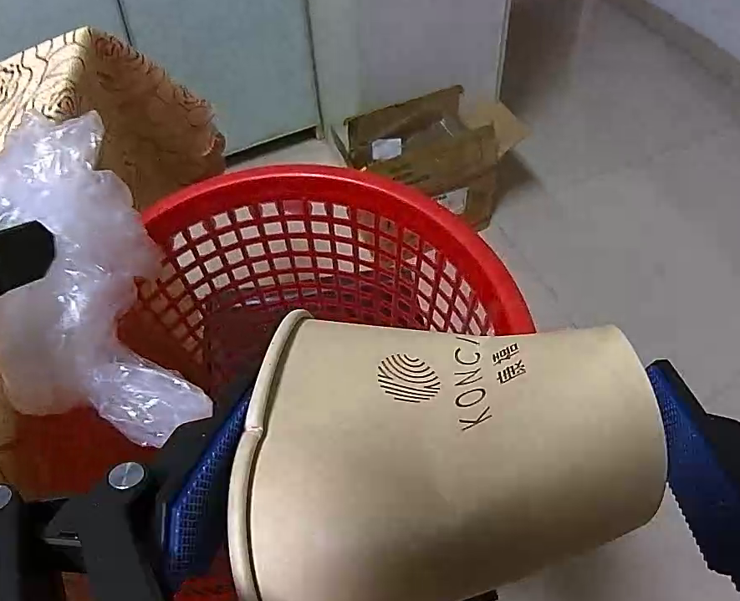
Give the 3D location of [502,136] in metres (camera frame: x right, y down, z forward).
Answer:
(0.245, -0.305, 0.904)

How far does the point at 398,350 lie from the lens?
0.107 m

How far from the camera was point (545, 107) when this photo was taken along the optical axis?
51.79 inches

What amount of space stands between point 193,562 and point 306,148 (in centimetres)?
127.2

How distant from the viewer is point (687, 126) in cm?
124.4

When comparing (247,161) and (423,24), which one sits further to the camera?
(247,161)

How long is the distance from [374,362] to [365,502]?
0.100 feet

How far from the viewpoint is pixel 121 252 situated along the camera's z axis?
0.519ft

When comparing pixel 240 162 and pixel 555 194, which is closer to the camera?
pixel 555 194

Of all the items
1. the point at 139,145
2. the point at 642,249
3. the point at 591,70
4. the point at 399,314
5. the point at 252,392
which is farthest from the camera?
the point at 591,70

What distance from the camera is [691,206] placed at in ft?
3.541

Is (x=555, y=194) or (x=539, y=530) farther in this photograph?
(x=555, y=194)

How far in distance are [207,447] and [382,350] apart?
4.1cm

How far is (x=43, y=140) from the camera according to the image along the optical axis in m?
0.153

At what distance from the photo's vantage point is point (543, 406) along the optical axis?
92 millimetres

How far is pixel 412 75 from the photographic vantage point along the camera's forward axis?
902 millimetres

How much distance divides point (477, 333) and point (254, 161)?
114.3 cm

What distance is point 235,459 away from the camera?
0.089 meters

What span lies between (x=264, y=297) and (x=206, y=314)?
0.035 metres

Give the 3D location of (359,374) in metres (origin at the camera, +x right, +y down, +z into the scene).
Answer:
(-0.002, 0.015, 0.104)

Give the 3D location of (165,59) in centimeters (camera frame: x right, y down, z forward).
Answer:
(-44.7, -47.9, 93.4)

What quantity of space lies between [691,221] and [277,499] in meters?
1.261

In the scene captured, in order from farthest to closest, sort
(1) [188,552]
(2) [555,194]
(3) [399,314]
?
(2) [555,194], (3) [399,314], (1) [188,552]
